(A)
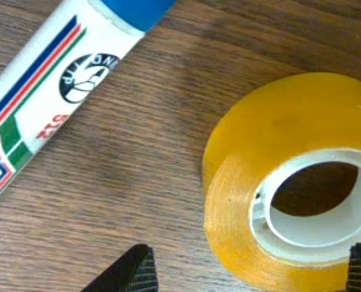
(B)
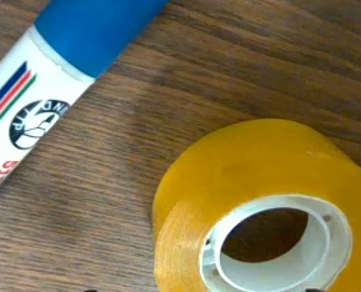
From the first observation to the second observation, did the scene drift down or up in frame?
Down.
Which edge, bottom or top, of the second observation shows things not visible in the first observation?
Top.
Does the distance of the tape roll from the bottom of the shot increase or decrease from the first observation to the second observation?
Decrease.
